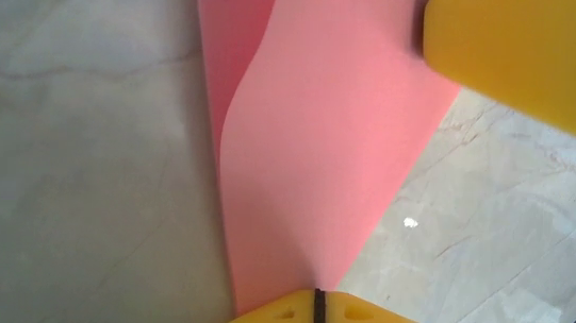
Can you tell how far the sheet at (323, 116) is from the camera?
The depth is 7.6 centimetres.
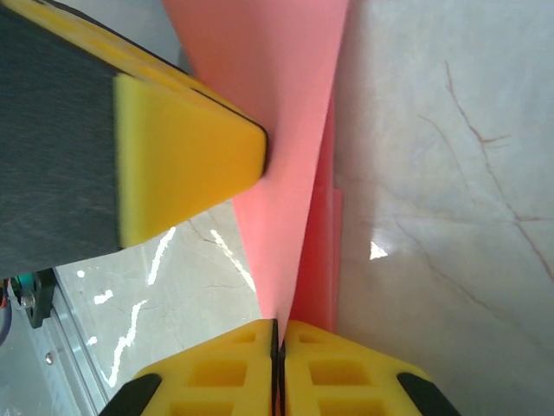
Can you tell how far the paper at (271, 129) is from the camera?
The depth is 9.0 centimetres.
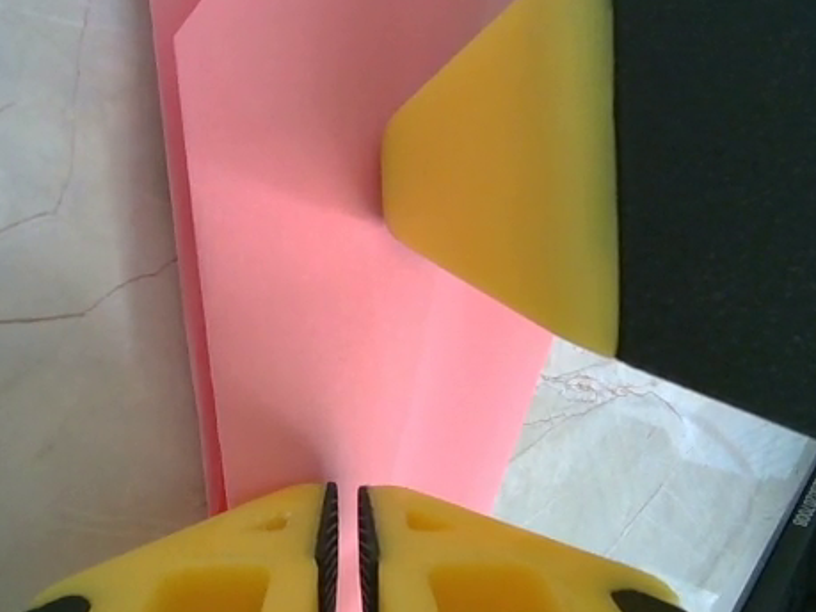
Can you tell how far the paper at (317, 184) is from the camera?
The depth is 9.8 centimetres.
